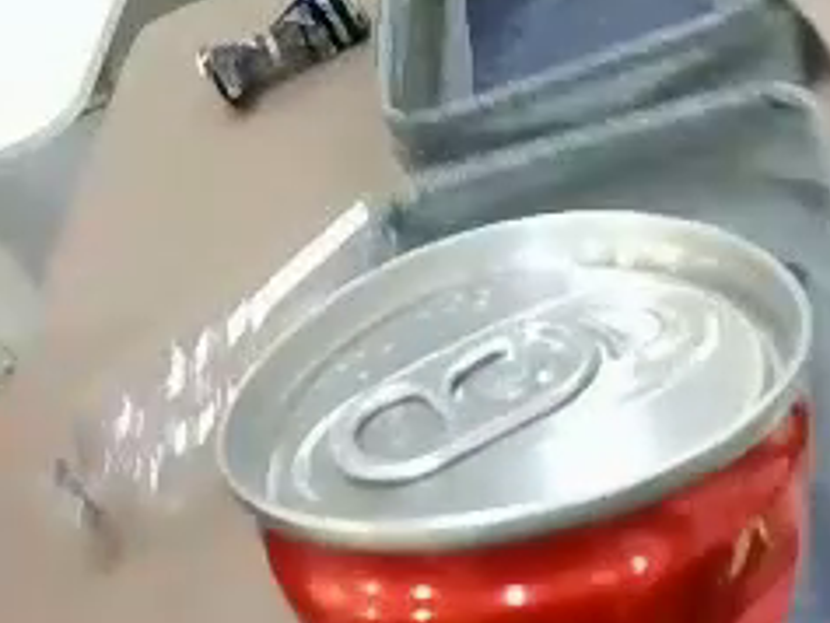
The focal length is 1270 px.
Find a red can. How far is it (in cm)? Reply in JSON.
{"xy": [516, 467], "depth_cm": 9.2}
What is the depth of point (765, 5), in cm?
60.6
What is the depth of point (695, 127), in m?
0.575
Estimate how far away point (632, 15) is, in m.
0.767
